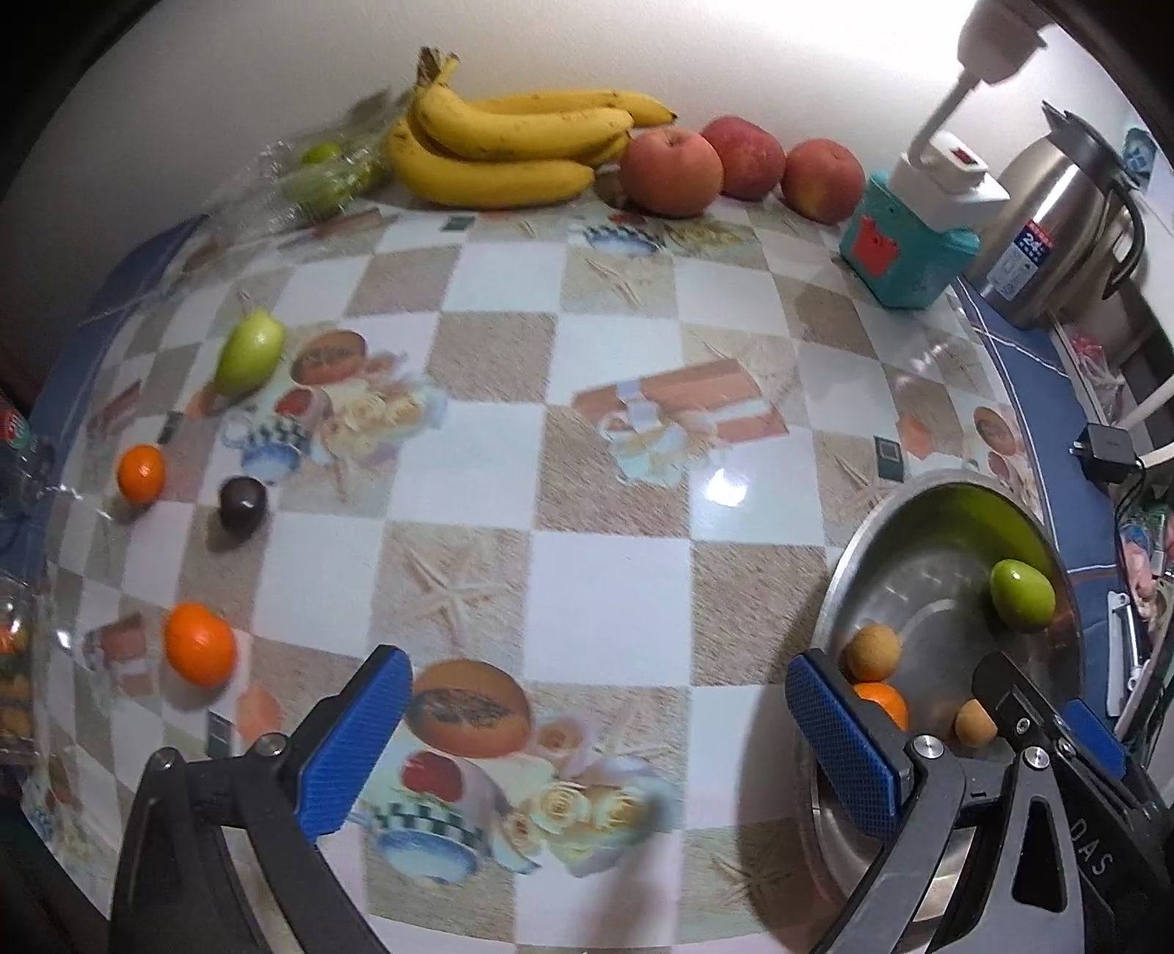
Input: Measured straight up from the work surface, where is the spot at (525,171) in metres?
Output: 0.029 meters
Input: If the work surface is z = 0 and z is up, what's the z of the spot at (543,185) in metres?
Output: 0.020 meters
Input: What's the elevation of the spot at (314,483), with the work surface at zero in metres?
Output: 0.000 meters
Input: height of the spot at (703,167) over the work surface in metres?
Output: 0.046 meters
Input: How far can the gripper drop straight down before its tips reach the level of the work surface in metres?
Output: 0.046 meters
